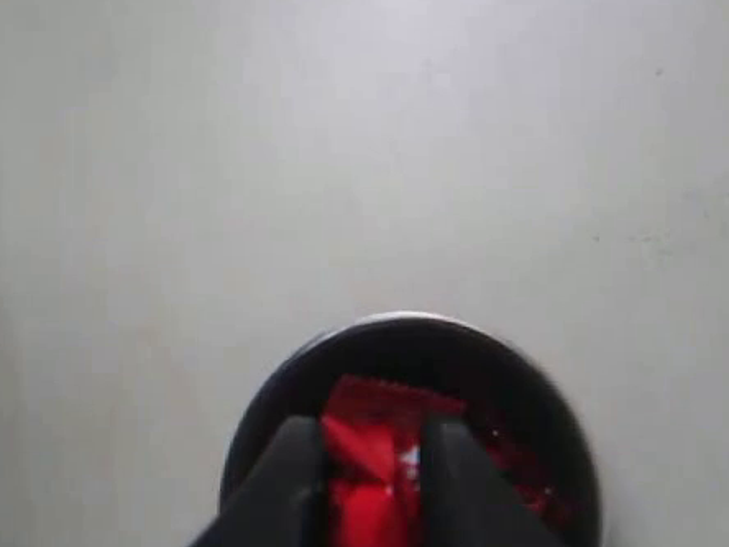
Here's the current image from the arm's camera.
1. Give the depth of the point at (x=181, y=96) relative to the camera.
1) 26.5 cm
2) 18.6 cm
1) 26.5 cm
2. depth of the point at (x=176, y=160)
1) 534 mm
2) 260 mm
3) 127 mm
2) 260 mm
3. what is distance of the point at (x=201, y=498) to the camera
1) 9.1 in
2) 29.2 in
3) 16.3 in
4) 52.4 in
1) 9.1 in
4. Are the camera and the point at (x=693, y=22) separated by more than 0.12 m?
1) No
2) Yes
2) Yes
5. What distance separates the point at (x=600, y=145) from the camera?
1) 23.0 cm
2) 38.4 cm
1) 23.0 cm
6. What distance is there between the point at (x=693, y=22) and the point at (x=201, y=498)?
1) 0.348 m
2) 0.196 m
2) 0.196 m
